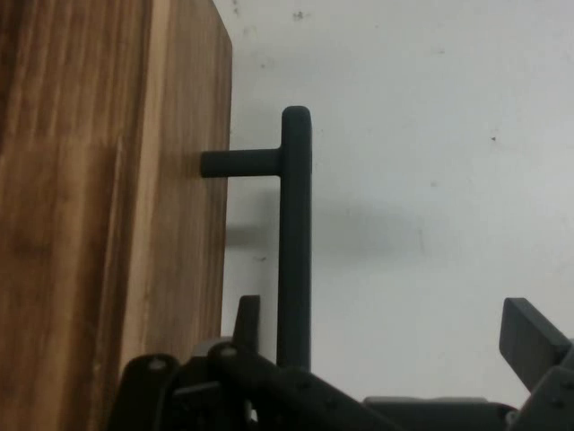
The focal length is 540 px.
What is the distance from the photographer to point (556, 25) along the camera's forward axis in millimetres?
331

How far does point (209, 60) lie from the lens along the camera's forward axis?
11.61 inches

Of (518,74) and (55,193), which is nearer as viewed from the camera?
(55,193)

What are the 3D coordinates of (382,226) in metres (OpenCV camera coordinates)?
(0.055, 0.007, 0.316)

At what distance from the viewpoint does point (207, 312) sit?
0.284 meters

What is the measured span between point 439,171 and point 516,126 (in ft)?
0.168

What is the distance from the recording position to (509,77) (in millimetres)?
327

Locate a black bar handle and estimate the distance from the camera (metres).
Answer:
(294, 243), 0.244 metres

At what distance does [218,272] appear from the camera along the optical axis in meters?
0.308

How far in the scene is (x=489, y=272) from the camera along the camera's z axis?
0.983 ft

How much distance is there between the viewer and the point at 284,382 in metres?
0.110

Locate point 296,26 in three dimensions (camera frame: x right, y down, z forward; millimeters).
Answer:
(6, -124, 360)

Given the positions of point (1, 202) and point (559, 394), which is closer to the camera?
point (559, 394)

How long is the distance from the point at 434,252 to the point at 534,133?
91 millimetres

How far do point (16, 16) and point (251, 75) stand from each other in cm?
16.2

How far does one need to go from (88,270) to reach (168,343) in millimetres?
49

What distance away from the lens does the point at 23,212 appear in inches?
7.77

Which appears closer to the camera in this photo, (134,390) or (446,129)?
(134,390)
